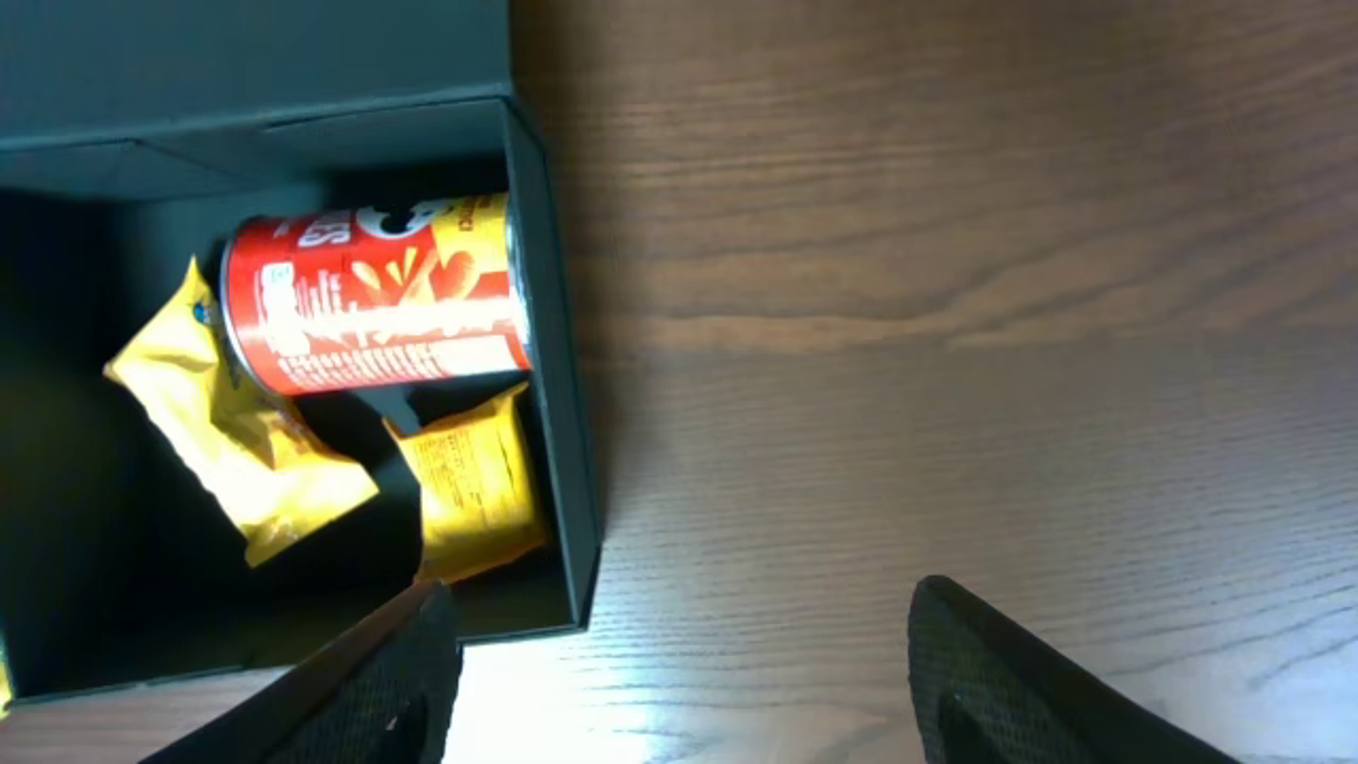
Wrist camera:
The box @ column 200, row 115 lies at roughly 215 millimeters from the camera.
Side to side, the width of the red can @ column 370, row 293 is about 61 millimeters.
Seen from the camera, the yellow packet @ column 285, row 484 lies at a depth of 268 millimeters.
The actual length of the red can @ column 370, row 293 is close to 99 millimeters.
